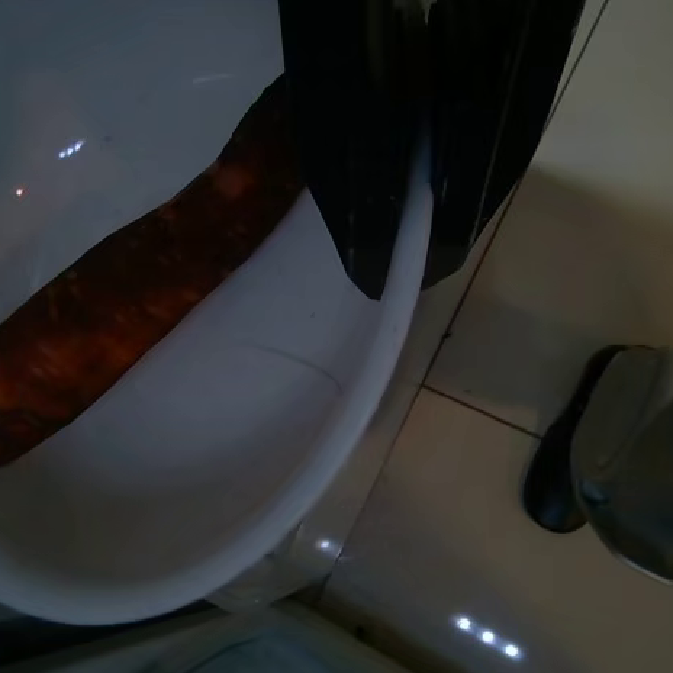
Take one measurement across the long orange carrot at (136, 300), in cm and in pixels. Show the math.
Physical span ≈ 2.2 cm
Endpoints: (90, 248), (166, 333)
Apparent span = √((166 - 90)² + (333 - 248)²) = 114 px
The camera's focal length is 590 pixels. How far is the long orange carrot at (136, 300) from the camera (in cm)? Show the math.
Distance = focal length · physical span / apparent span = 590 · 2.2 / 114 = 11.4 cm
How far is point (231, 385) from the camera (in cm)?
12.2
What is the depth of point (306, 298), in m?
0.116
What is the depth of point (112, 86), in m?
0.153
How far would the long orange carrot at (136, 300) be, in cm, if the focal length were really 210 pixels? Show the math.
Distance = focal length · physical span / apparent span = 210 · 2.2 / 114 = 4.1 cm
